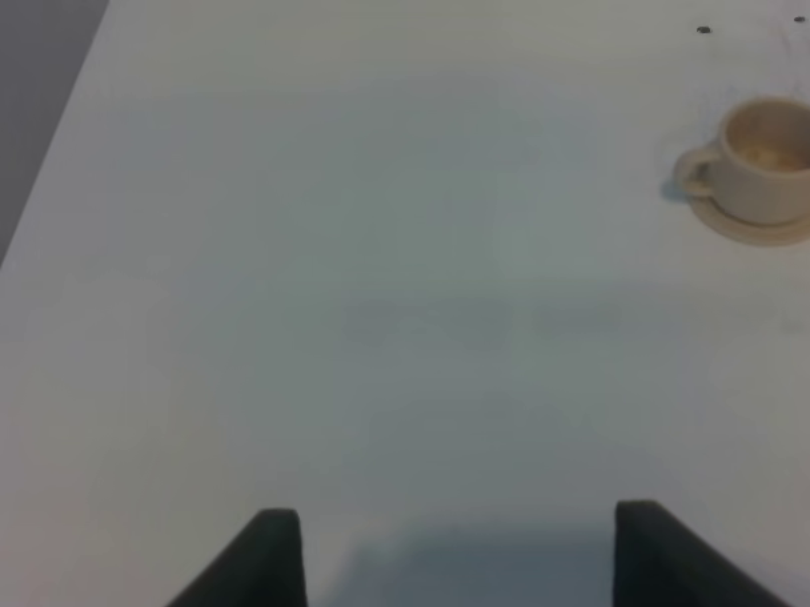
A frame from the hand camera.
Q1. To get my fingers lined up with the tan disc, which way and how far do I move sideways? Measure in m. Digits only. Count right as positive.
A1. +0.141

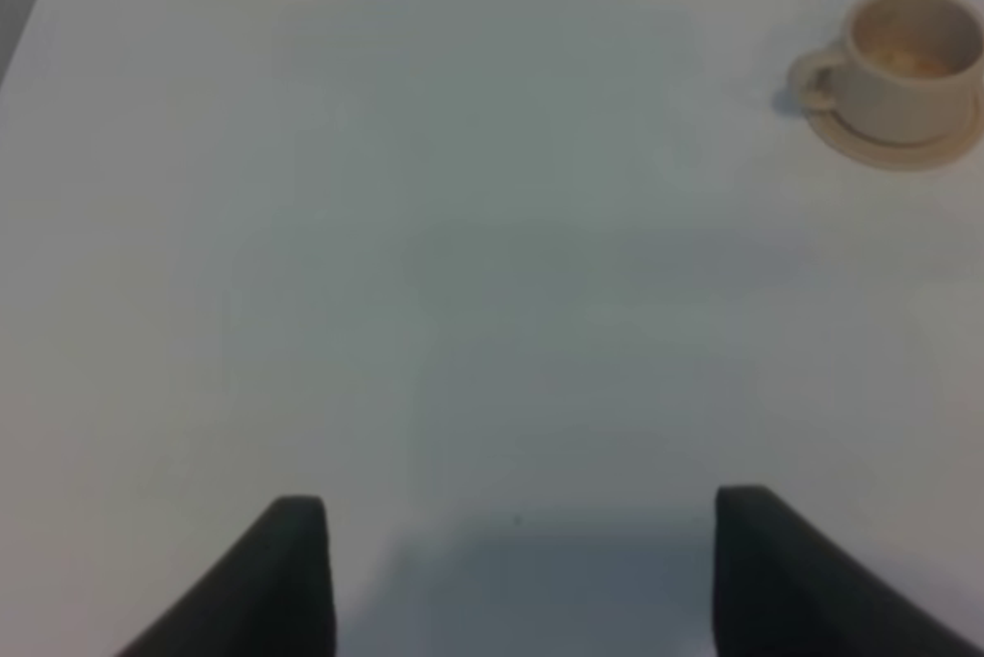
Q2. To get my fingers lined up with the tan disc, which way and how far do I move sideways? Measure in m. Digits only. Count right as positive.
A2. +0.170

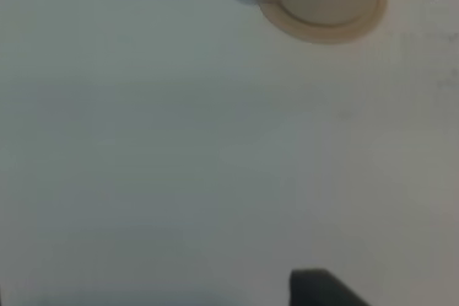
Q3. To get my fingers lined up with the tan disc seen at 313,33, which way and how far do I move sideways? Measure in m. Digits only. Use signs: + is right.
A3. +0.099

